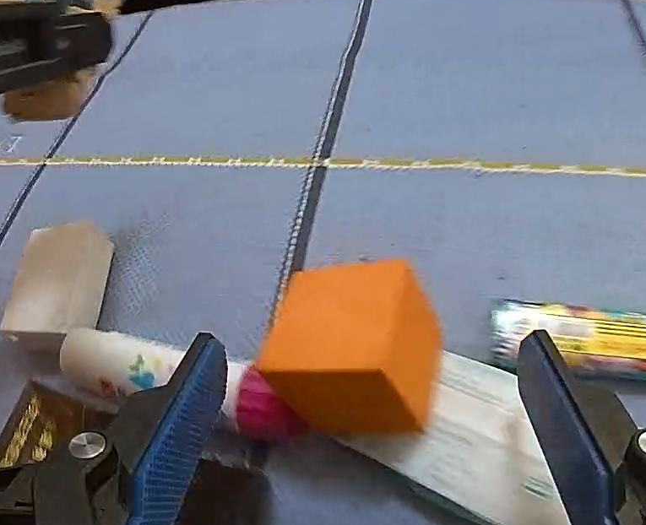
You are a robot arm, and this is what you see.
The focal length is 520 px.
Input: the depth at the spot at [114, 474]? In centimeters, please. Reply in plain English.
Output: From where the picture was taken, the spot at [114, 474] is about 7.6 centimeters away.
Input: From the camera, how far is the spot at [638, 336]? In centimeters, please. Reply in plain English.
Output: From the viewpoint of this photo, the spot at [638, 336] is 13.8 centimeters away.
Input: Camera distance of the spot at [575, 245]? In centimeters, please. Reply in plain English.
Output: The camera sees the spot at [575, 245] at a depth of 17.3 centimeters.
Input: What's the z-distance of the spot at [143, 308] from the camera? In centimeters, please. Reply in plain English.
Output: The spot at [143, 308] is at a depth of 19.6 centimeters.
